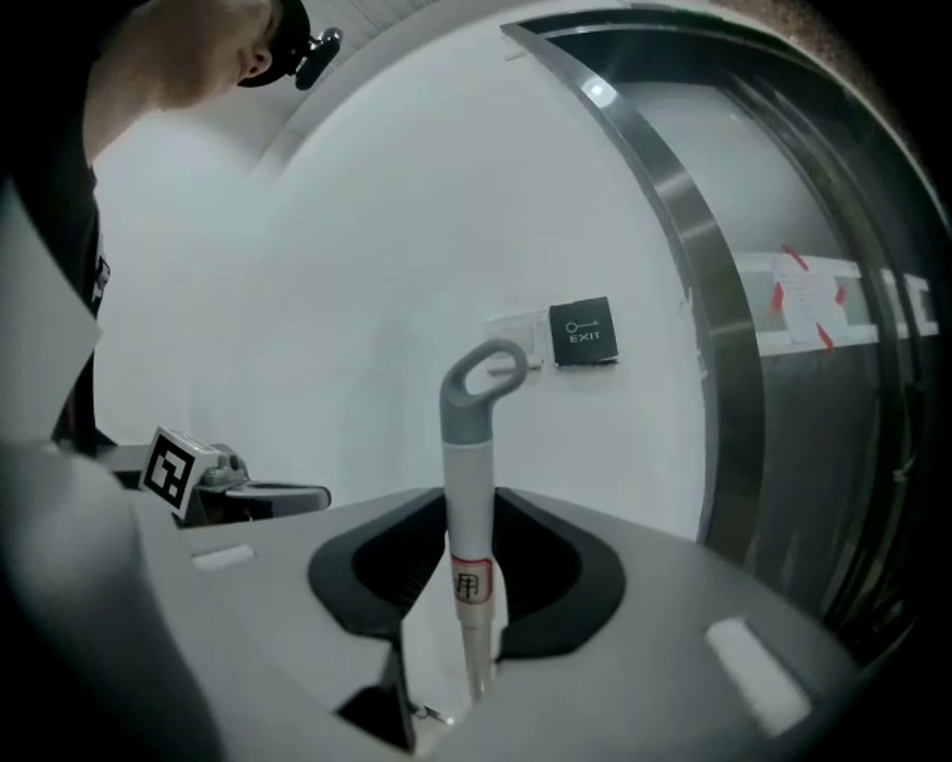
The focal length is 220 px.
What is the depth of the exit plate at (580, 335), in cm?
30.1
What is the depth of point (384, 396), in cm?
44.0
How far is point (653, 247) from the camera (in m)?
0.25
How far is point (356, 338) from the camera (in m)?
0.49
